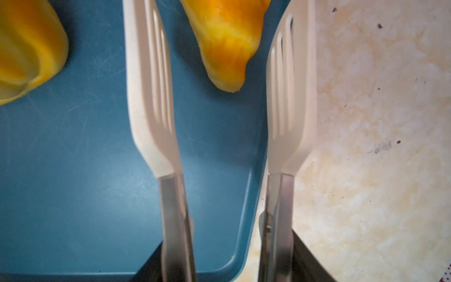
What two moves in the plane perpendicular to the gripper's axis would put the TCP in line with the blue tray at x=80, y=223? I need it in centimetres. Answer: 12.8 centimetres left, then 3.8 centimetres down
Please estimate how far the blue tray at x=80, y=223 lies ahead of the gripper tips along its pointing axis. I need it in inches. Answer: about 1.2 inches
